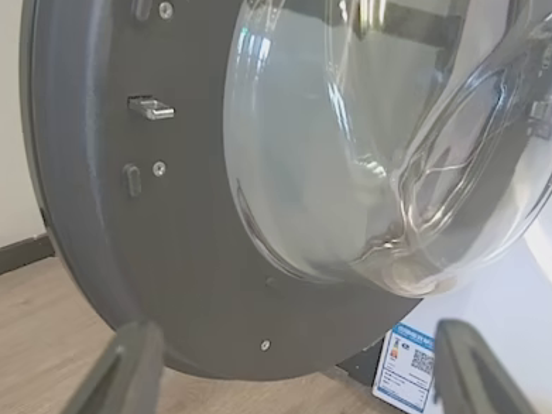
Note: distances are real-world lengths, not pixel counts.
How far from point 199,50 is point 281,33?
0.153ft

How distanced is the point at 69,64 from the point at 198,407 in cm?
66.3

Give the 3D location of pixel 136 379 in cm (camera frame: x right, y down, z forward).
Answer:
(-2.0, 2.4, 9.7)

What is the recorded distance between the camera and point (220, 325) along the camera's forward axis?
437mm

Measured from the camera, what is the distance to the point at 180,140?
36.1cm

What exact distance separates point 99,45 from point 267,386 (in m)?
0.703

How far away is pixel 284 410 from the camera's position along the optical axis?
895mm

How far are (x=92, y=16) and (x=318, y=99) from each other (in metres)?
0.126

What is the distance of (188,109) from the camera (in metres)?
0.358

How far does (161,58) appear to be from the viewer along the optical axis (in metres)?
0.336

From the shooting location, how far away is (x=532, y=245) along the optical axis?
26.96 inches

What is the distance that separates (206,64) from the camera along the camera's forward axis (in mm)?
355

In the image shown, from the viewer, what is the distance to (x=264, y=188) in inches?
15.80

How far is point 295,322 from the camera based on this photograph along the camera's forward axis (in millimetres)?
490

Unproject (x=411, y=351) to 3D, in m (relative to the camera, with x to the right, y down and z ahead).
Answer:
(0.164, 0.175, 0.823)

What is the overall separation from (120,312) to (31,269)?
2.874ft

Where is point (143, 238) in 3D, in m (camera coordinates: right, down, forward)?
(-0.069, 0.017, 0.367)
